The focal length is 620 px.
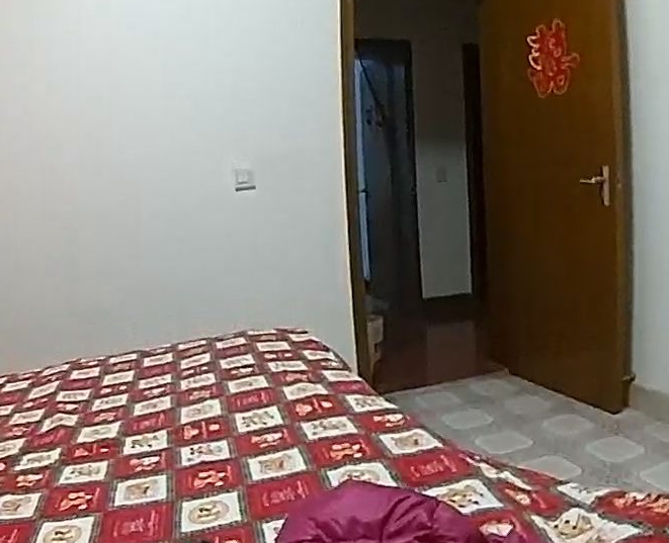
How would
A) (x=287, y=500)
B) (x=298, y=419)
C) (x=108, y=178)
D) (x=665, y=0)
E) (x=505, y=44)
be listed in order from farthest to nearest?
(x=505, y=44)
(x=108, y=178)
(x=665, y=0)
(x=298, y=419)
(x=287, y=500)

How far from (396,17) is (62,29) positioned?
1.664 metres

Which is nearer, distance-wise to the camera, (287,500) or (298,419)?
(287,500)

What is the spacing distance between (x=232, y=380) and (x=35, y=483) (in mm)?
522

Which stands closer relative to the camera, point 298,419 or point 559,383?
point 298,419

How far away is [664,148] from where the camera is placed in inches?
81.96

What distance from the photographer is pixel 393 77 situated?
3.381 metres

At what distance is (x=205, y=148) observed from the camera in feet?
8.154

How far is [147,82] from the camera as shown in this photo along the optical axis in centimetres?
238.0

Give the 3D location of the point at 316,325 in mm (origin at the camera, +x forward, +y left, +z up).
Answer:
(2689, 80, -229)

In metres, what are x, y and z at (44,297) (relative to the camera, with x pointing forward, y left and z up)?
(2.303, 1.174, -0.062)

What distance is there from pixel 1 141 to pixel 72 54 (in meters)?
0.431

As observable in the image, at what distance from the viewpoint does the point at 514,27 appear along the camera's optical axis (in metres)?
2.755

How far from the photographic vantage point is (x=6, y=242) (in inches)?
87.96

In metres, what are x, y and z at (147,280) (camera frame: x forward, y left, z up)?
(2.436, 0.759, -0.017)

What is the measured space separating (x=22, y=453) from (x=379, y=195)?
9.370ft

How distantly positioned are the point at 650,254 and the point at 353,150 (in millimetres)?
1324

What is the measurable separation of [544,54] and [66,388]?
2334mm

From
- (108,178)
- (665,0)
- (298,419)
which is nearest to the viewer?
(298,419)

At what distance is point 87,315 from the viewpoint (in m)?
2.365

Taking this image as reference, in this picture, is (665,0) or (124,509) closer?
(124,509)

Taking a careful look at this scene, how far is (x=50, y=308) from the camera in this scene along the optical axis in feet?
7.583

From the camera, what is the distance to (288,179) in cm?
260.6
